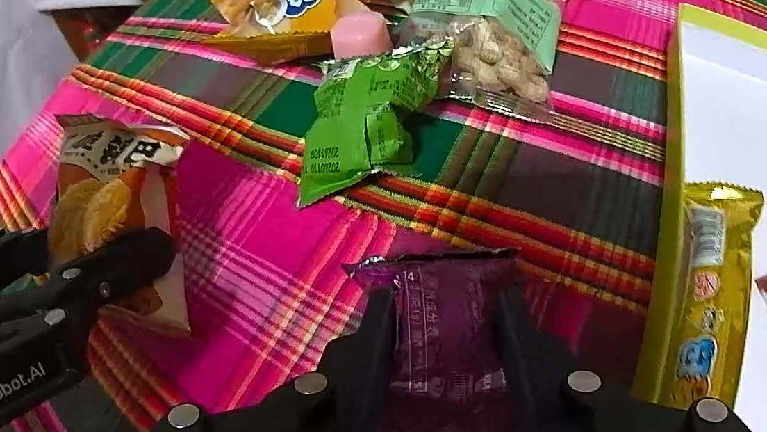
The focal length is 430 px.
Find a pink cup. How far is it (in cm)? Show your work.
Pixel: (361, 34)
Edges: (330, 38), (388, 30)
Size in the image = √((388 - 330)² + (38 - 30)²) = 59 px
Real size ≈ 2.7 cm
Distance from the camera = focal length · real size / size in the image = 430 · 2.7 / 59 = 19.7 cm
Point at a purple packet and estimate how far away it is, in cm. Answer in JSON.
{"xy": [451, 330], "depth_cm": 11.0}
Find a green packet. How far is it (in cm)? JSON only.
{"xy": [369, 120], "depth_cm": 16.0}
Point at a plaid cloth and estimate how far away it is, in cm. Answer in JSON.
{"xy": [251, 204], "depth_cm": 18.4}
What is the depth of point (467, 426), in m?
0.102
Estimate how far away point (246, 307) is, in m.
0.155
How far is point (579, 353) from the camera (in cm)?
13.6
